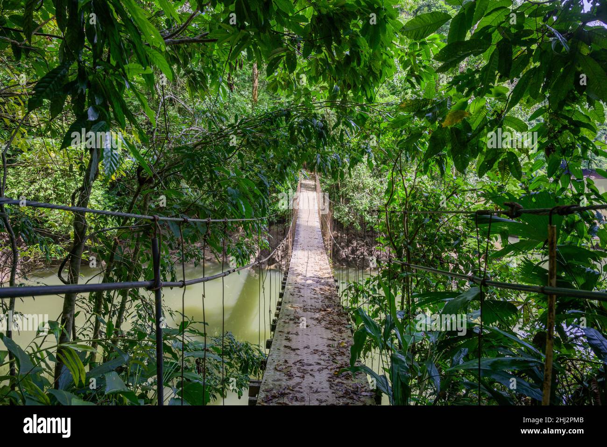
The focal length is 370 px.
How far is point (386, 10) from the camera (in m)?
2.786
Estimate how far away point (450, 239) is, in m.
5.687
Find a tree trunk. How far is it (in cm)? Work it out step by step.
Location: (76, 255)
Edge pixels: (56, 388), (93, 149)
Size in pixels = sqrt((93 - 56)**2 + (388 - 149)**2) = 242 px
Actual size ~ 238.4 cm
Distance from the camera = focal length * actual size / size in pixels = 370 * 238.4 / 242 = 364.5 cm
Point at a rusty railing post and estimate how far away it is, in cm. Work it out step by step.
Location: (550, 310)
Edge pixels: (547, 403), (550, 215)
Size in pixels = sqrt((550 - 547)**2 + (403 - 215)**2) = 188 px
Actual size ~ 99.8 cm
Distance from the camera = focal length * actual size / size in pixels = 370 * 99.8 / 188 = 196.4 cm
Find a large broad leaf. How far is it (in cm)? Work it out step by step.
Location: (500, 364)
Edge pixels: (448, 369), (541, 362)
Size in pixels = sqrt((541 - 448)**2 + (369 - 362)**2) = 93 px
Actual size ~ 66.5 cm
Distance from the camera = focal length * actual size / size in pixels = 370 * 66.5 / 93 = 264.6 cm
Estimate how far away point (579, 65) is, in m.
2.174
